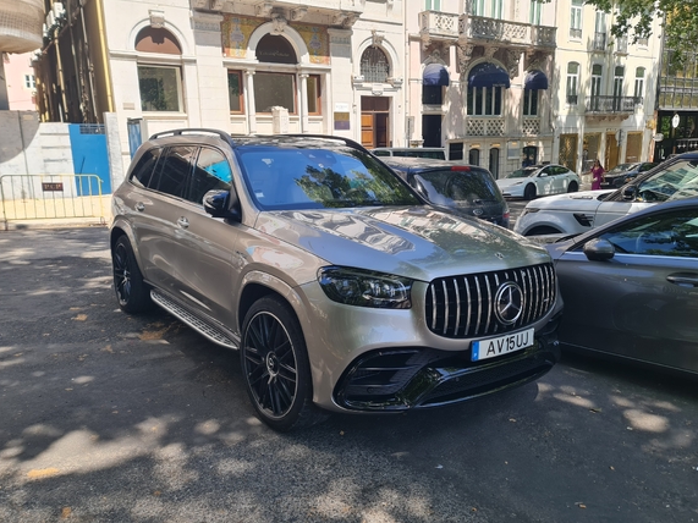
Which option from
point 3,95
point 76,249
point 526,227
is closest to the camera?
point 526,227

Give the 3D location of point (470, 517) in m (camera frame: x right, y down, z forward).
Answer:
(0.61, 1.29, 2.81)

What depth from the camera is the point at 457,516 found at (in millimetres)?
2816

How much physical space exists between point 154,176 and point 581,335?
4170 millimetres

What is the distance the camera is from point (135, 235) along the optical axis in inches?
222

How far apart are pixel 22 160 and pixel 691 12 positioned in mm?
23136

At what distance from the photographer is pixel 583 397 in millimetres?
4190

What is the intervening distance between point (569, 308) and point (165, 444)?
3276 millimetres

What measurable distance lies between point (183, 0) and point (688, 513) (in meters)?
21.0

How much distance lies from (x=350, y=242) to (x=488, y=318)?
93cm

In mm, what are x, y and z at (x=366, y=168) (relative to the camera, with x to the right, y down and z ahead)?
(151, -819, 4909)

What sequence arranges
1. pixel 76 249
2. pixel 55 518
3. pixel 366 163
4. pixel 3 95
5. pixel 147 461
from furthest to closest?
pixel 3 95 → pixel 76 249 → pixel 366 163 → pixel 147 461 → pixel 55 518

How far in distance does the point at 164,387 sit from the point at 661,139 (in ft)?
138

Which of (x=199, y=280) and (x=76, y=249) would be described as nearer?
(x=199, y=280)

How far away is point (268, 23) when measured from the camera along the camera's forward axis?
2135 cm

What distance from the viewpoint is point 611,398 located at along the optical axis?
4168 millimetres

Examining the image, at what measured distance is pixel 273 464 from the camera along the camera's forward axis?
10.7ft

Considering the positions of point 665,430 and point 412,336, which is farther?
point 665,430

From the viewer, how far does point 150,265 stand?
536 cm

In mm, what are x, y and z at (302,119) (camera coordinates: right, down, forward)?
(-1878, -5771, 22743)

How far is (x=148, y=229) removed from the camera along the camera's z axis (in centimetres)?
530

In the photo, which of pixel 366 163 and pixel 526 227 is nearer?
pixel 366 163

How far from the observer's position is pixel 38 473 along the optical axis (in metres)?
3.17
